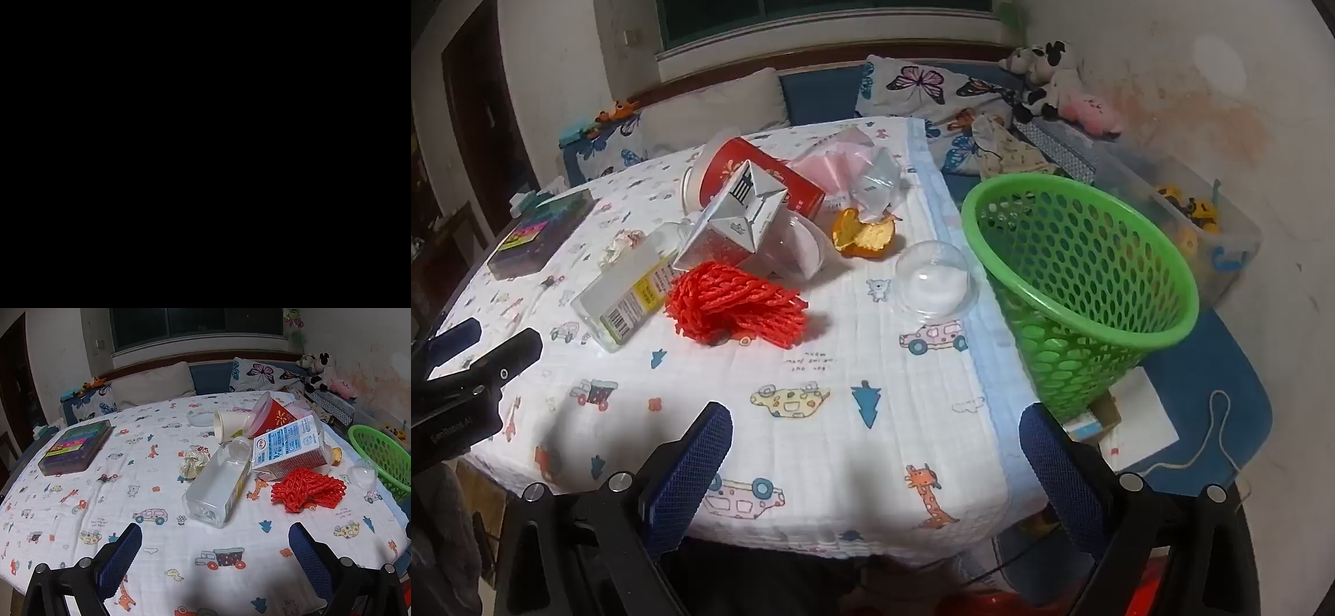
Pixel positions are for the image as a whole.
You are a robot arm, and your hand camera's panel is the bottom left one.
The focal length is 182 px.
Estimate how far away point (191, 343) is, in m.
1.609
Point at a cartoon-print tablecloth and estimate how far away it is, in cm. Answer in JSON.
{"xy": [167, 485], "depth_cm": 29.3}
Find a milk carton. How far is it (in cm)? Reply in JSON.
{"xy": [288, 449], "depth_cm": 23.0}
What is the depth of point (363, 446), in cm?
41.9
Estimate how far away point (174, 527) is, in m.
0.231
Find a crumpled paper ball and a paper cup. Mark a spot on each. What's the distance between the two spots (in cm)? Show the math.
Crumpled paper ball: pixel (191, 461), depth ≈ 26.9 cm
Paper cup: pixel (229, 424), depth ≈ 33.5 cm
Difference in the image plane ≈ 9.7 cm
Depth difference = 33.5 - 26.9 = 6.6 cm
Straight-line distance = sqrt(difference in the image plane^2 + depth difference^2) = sqrt(9.7^2 + 6.6^2) = 11.7 cm
